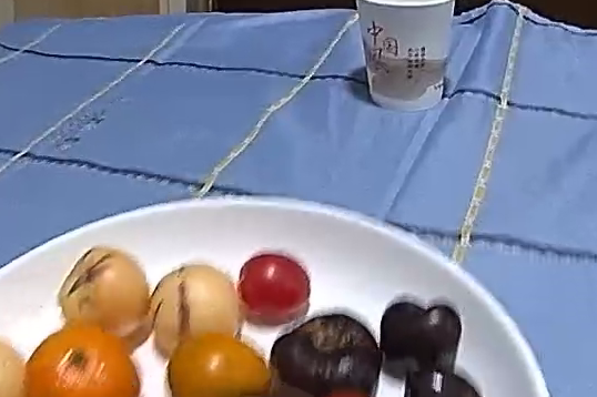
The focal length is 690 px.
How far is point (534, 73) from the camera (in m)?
0.495
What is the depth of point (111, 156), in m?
0.456
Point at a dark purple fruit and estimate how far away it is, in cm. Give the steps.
Position in the image: (417, 336)
Opposite edges: (380, 336), (461, 336)
Size in the image = 461 - 380 = 81 px
Physical size: about 3.2 cm
Distance from the camera = focal length * physical size / size in the image = 690 * 3.2 / 81 = 27.3 cm
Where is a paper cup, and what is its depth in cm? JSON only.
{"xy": [405, 10], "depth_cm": 41.3}
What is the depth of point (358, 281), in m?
0.300
